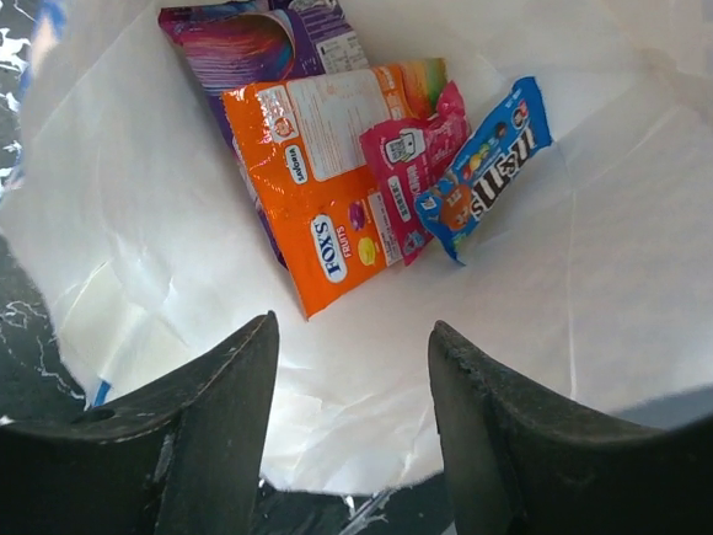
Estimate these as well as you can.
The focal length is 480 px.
(1) Tell me if point (x=403, y=207) is beyond 9.5 inches from the camera. (Y/N)
Solution: Y
(2) Distance between the orange packet at (x=322, y=170) and the purple packet at (x=267, y=35) please
[inches] Just the number.
Solution: 3.3
(3) I'd like the distance from the camera to the orange packet at (x=322, y=170). [inches] Just the number.
Solution: 11.5
(4) Estimate the camera's range to point (x=550, y=167). [inches] Just the number.
Solution: 13.7
(5) The purple packet at (x=267, y=35) and point (x=439, y=480): which is further from the camera?
Solution: point (x=439, y=480)
(6) From the camera, how far is point (x=530, y=218)? [inches] Just the number.
Solution: 13.7
